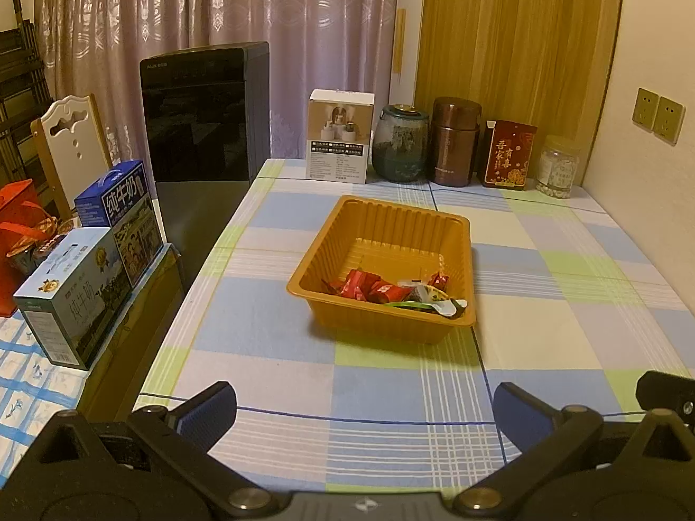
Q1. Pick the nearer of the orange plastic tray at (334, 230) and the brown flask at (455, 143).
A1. The orange plastic tray

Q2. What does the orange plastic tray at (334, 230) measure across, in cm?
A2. 21.5 cm

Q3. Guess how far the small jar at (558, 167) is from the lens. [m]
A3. 0.832 m

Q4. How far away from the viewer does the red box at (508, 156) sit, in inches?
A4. 32.6 in

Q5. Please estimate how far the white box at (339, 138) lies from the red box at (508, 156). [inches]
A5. 15.2 in

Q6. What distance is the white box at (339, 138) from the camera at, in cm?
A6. 77.4 cm

